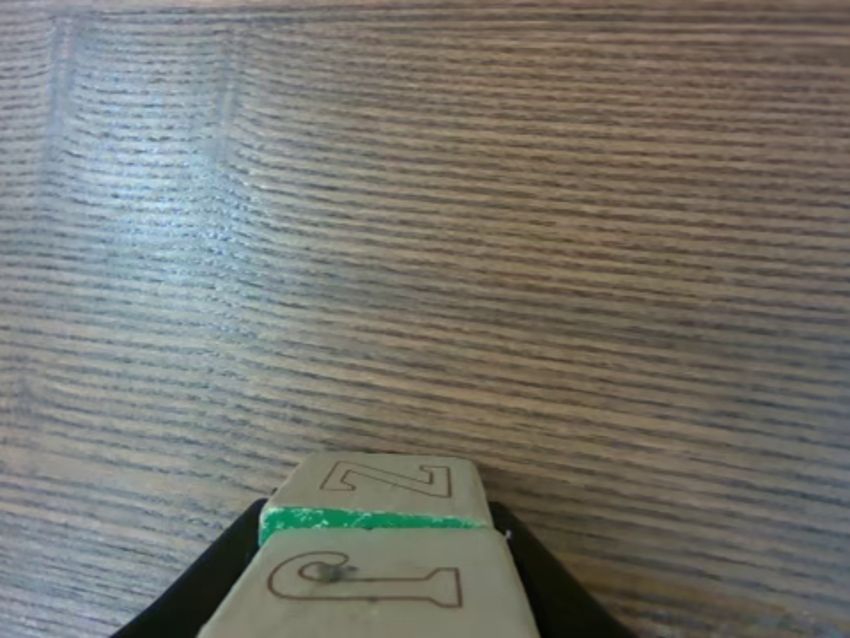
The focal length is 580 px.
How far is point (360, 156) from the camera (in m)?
0.11
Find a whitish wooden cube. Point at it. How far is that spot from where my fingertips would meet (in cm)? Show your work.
Where the fingertips would meet: pixel (379, 528), depth ≈ 9.5 cm
Whitish wooden cube: pixel (379, 583), depth ≈ 6.0 cm
Forward = object depth - fingertip depth = 6.0 - 9.5 = -3.5 cm
Right of the fingertips ≈ 0.0 cm
Down from the fingertips ≈ -0.7 cm
Total distance = sqrt(forward^2 + right^2 + down^2) = sqrt((-3.5)^2 + 0.0^2 + (-0.7)^2) = 3.6 cm
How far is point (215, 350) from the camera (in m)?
0.11
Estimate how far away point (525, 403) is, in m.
0.10
